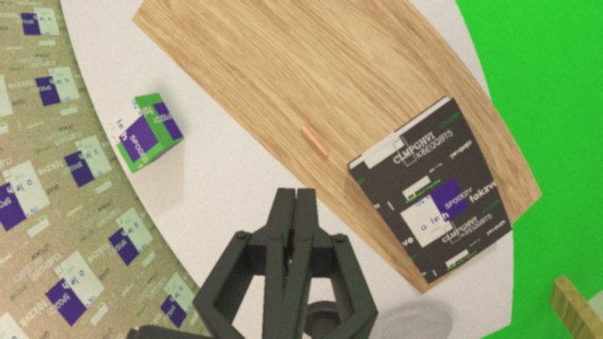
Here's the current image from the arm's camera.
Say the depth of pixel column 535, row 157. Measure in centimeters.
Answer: 89.8 cm
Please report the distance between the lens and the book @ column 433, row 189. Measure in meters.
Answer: 0.304 m
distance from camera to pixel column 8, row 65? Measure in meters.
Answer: 0.322 m
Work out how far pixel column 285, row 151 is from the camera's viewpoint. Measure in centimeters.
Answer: 33.9 cm
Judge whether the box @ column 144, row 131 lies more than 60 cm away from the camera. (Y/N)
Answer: N
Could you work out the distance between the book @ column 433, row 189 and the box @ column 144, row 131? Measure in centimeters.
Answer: 35.4 cm
